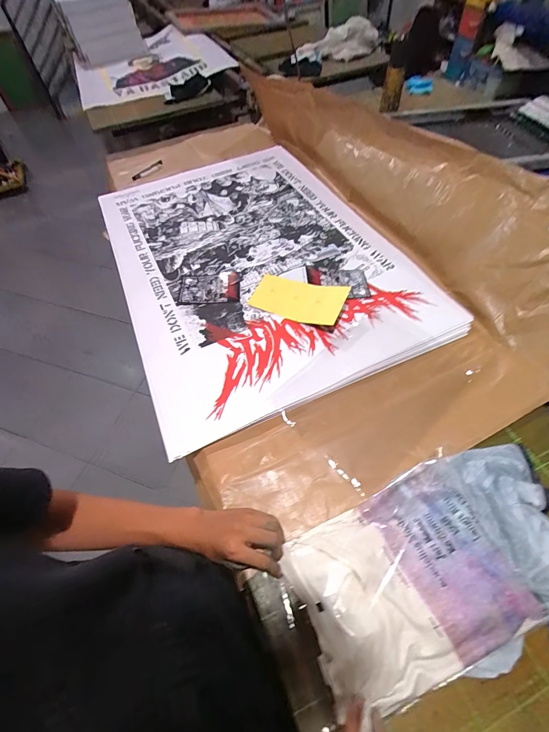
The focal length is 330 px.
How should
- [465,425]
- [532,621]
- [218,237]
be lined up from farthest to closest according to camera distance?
1. [218,237]
2. [465,425]
3. [532,621]

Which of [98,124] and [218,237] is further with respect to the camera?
[98,124]

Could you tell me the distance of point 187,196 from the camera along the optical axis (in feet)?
3.29

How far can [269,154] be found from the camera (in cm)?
112.7

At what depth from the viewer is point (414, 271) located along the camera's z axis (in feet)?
2.56

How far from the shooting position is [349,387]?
638 millimetres

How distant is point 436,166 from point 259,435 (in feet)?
2.42

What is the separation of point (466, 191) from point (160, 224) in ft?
2.53

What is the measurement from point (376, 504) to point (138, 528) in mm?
338

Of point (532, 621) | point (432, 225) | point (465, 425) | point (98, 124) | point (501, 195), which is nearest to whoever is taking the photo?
point (532, 621)

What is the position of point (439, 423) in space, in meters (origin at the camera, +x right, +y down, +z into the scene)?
(0.291, 0.101, 0.589)

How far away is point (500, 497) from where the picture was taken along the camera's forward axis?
1.582ft

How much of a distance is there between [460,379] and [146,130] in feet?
5.21

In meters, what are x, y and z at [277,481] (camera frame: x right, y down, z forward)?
(0.005, 0.192, 0.557)

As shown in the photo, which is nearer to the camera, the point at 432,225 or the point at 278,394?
the point at 278,394

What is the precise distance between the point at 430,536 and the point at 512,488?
0.525ft

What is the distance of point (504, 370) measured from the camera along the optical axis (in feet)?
2.10

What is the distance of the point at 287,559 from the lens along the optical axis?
469 millimetres

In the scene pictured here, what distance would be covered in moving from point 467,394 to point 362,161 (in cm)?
70.3

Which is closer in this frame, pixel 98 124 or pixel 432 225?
pixel 432 225

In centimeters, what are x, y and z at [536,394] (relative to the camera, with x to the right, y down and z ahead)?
(47.4, 5.1, 60.5)

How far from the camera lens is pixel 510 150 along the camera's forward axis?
119.7 cm

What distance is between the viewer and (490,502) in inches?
19.45
